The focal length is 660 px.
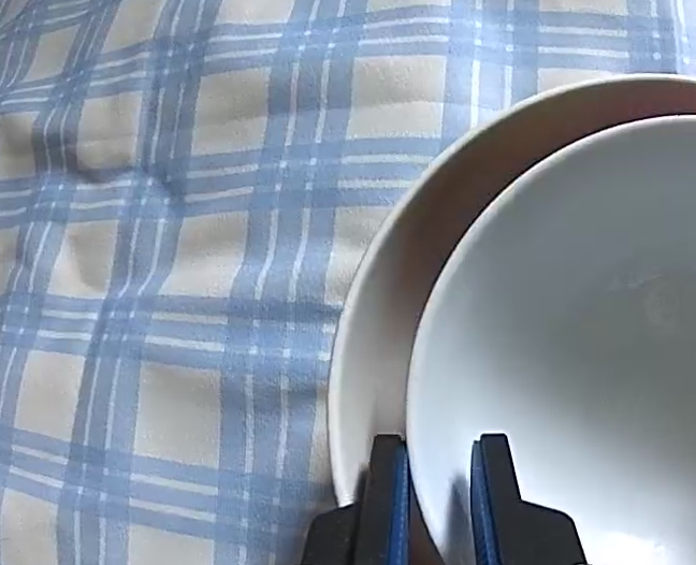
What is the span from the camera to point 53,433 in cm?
20.7

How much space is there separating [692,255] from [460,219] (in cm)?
5.1

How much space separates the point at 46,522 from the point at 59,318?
0.071 metres

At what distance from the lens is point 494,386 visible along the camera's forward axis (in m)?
0.124

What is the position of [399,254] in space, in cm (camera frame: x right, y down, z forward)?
(0.9, -0.5, 12.3)

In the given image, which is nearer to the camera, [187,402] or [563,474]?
[563,474]

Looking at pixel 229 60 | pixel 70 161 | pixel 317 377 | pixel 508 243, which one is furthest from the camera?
pixel 70 161

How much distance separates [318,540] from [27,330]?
7.03 inches

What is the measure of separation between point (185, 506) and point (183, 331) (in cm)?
5.3

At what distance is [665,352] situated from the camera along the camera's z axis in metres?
0.130

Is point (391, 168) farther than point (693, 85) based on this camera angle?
Yes

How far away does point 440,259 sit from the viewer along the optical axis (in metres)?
0.123

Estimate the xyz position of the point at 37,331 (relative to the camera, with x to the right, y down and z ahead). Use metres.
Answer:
(-0.115, 0.017, 0.225)

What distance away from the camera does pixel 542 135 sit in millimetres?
123

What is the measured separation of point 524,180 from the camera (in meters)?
0.111

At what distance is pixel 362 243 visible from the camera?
187 mm

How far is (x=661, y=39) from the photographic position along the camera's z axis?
18.5 centimetres

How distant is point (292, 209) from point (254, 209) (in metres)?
0.014

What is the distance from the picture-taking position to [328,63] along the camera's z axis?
0.684 ft

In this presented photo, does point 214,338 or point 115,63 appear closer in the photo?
point 214,338

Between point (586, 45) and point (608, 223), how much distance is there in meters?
0.097

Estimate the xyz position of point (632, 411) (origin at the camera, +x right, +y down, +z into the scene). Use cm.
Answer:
(6.0, 2.8, 13.0)

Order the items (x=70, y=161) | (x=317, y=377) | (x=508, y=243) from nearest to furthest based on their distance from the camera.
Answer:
1. (x=508, y=243)
2. (x=317, y=377)
3. (x=70, y=161)
